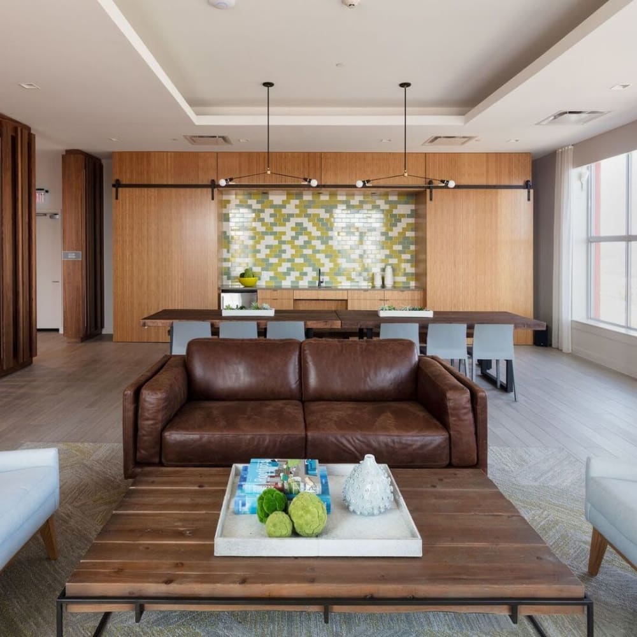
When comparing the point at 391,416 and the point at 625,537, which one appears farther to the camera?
the point at 391,416

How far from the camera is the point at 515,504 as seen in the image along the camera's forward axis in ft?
10.2

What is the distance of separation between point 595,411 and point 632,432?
620 millimetres

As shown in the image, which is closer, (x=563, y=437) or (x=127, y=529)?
(x=127, y=529)

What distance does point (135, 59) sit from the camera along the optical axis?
4.75 metres

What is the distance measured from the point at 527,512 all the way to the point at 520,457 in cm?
93

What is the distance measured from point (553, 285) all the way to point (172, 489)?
7342 mm

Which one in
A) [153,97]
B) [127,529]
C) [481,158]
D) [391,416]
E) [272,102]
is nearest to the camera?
[127,529]

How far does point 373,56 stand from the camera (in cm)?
550

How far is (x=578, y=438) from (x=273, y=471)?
2945 millimetres

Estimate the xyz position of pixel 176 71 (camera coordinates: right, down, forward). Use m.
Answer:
(-1.44, -2.51, 6.00)

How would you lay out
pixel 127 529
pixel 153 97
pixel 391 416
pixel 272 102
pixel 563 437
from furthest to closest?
pixel 272 102 → pixel 153 97 → pixel 563 437 → pixel 391 416 → pixel 127 529

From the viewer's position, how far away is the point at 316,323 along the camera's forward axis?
18.2ft

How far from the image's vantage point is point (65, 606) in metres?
1.67

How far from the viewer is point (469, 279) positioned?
28.8 ft

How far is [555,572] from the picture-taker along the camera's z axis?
1746 mm

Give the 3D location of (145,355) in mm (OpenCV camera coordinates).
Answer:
(-2302, 487, 7875)

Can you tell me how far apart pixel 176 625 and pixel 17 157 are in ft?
20.3

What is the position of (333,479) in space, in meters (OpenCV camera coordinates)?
(0.06, 0.65, 2.38)

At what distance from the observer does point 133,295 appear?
882cm

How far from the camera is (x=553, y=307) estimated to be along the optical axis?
8625mm

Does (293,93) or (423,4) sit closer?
(423,4)

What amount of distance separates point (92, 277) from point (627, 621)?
8.92m
